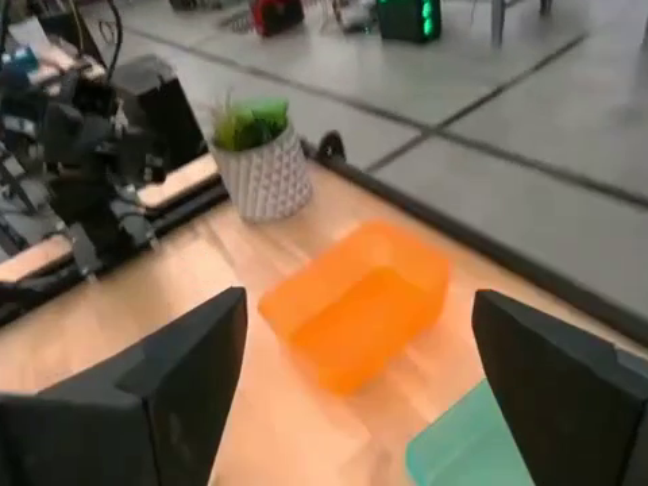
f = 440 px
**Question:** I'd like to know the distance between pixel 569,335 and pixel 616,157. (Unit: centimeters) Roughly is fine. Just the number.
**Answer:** 239

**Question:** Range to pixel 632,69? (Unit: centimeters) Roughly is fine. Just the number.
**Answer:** 259

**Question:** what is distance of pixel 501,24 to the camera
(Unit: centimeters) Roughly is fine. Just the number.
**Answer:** 327

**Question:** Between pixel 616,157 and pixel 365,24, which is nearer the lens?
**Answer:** pixel 616,157

